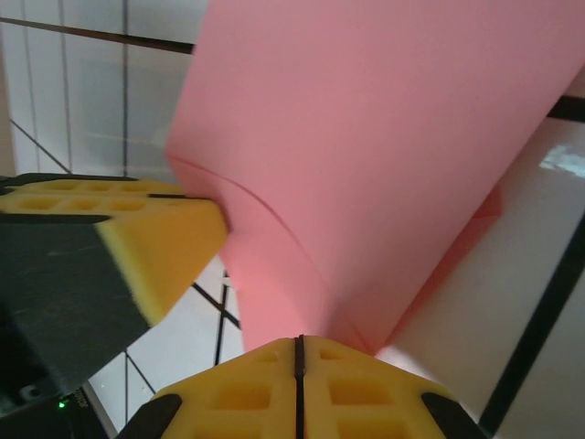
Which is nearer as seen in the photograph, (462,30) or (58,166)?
(462,30)

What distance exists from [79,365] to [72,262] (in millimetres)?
33

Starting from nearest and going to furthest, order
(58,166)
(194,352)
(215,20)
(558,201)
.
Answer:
(558,201), (215,20), (194,352), (58,166)

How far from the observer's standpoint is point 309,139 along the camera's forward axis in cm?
10.2

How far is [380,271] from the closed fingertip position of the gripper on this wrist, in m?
0.031

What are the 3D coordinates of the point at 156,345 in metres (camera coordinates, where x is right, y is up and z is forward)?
(-0.081, -0.072, 0.214)

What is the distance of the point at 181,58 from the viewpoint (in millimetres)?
147

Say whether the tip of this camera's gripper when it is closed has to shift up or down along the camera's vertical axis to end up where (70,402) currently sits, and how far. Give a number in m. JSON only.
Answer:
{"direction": "down", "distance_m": 0.142}

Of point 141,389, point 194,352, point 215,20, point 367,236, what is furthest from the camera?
point 141,389

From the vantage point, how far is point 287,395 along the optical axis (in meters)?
0.064

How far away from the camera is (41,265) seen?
0.092 meters

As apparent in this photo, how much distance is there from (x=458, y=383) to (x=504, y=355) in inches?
0.57

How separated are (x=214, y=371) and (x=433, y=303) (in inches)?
2.11

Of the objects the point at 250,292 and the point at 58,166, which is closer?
the point at 250,292

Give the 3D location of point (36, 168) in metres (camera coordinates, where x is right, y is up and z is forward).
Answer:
(-0.255, 0.054, 0.356)

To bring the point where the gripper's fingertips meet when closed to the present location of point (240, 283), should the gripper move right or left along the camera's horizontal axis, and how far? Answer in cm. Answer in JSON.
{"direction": "left", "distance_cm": 2.1}

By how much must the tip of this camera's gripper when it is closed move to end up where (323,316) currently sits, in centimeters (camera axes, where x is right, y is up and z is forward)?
(0.7, 0.6, 1.7)

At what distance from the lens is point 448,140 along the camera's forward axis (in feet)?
0.255

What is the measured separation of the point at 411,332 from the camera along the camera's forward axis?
0.094 meters

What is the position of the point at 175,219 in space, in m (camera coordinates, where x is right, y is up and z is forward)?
(-0.035, 0.001, 0.108)

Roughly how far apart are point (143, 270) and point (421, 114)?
3.23 inches

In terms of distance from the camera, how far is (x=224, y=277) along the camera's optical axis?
0.151 m

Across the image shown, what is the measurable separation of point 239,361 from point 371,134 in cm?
6.1

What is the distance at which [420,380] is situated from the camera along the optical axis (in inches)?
2.65

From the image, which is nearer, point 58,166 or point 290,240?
point 290,240

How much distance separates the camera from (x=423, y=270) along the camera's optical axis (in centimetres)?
8.8

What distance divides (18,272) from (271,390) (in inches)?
2.85
